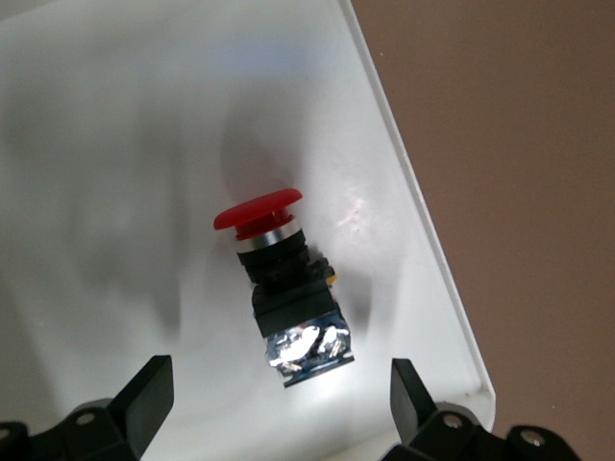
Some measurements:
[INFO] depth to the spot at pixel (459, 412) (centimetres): 10.7
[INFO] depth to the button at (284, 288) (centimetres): 15.5
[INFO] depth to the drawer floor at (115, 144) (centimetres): 17.0
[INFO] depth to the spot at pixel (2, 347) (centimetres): 17.7
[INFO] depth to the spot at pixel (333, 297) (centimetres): 18.5
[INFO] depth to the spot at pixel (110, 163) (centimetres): 17.1
